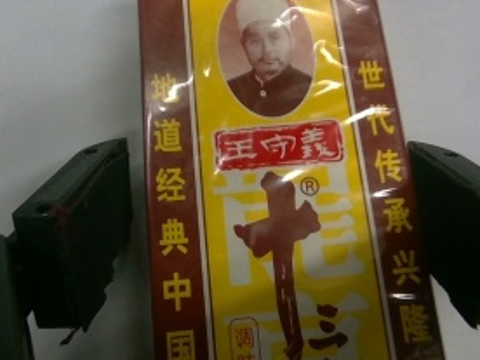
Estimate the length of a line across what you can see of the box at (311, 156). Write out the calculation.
True size ≈ 5.5 cm
Endpoints: (146, 165), (405, 151)
Apparent size = √((405 − 146)² + (165 − 151)²) = 259 px
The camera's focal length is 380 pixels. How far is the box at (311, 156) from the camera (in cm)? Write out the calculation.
Distance = focal length × true size ÷ apparent size = 380 × 5.5 ÷ 259 = 8.1 cm
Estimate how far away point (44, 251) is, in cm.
6.1
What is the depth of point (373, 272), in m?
0.080
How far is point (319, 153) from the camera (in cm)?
8.5
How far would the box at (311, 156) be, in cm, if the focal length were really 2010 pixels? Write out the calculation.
Distance = focal length × true size ÷ apparent size = 2010 × 5.5 ÷ 259 = 42.7 cm
